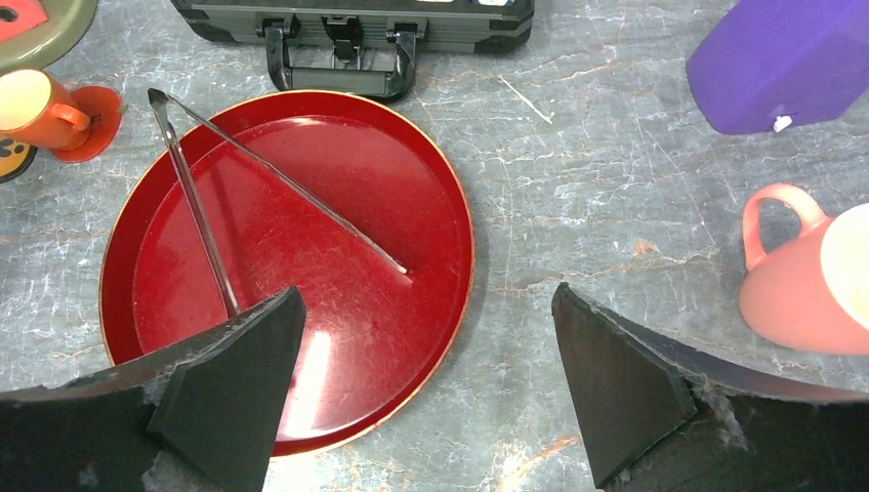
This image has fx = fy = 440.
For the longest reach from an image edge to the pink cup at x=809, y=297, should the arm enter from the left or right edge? left
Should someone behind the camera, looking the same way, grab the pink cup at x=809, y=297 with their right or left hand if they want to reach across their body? left
